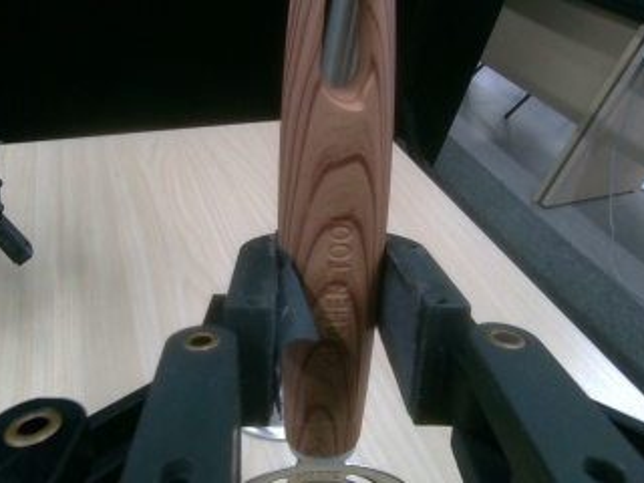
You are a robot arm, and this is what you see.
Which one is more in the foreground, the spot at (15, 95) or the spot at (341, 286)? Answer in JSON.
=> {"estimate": "spot at (341, 286)"}
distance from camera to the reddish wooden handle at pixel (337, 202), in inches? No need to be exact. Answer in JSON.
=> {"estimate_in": 3}
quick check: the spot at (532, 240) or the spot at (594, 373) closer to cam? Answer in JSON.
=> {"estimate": "spot at (594, 373)"}
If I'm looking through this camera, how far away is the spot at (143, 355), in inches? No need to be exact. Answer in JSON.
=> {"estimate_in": 14}
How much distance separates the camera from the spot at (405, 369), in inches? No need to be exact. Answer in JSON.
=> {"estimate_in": 3}
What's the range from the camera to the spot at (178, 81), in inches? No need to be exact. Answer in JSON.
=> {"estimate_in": 42}
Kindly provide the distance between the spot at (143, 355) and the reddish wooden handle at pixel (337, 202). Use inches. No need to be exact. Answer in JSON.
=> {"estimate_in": 12}
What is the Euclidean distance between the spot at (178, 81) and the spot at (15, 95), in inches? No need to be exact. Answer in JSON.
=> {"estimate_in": 14}
